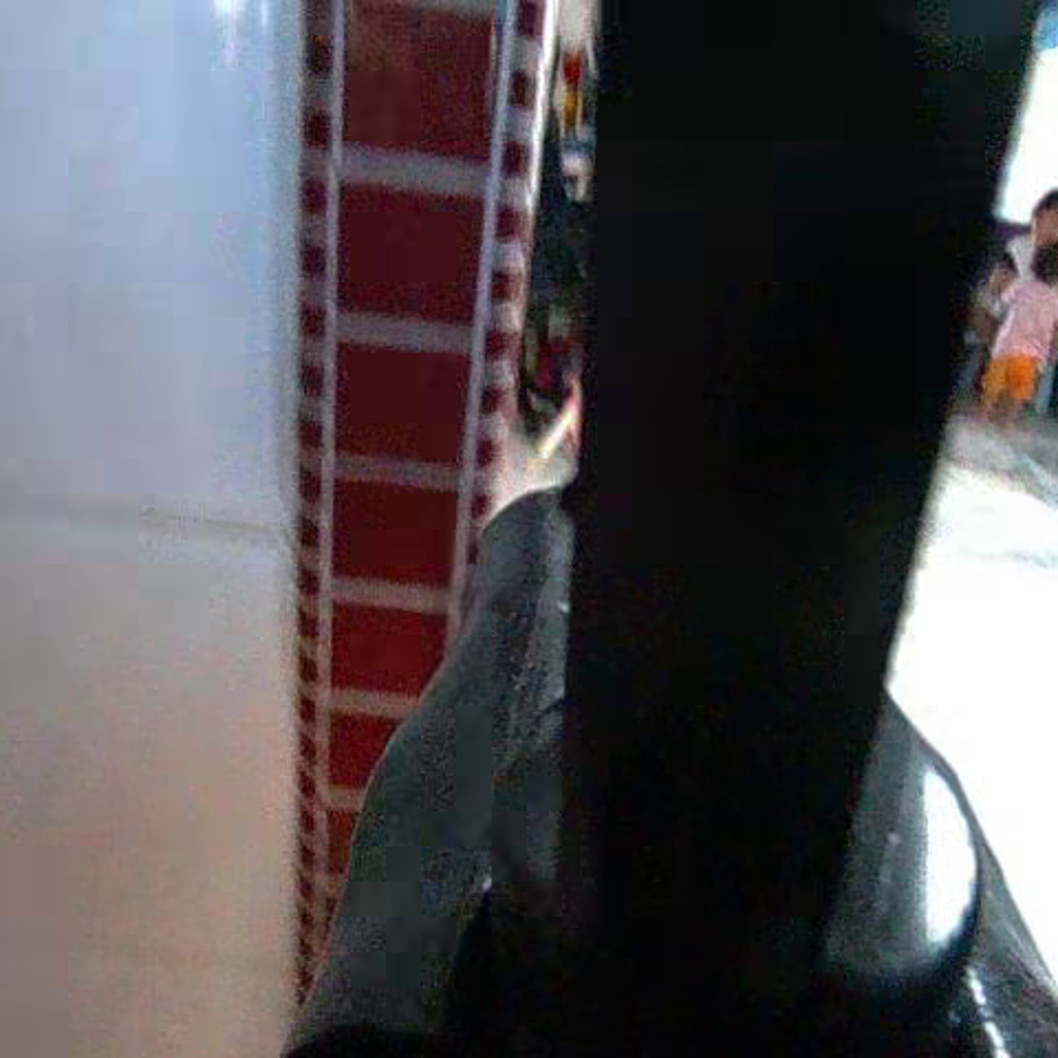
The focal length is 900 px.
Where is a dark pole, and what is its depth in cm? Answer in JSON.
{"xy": [799, 155], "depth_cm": 4.9}
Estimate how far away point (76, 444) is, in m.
0.33
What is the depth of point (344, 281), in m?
0.30
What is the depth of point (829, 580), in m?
0.06
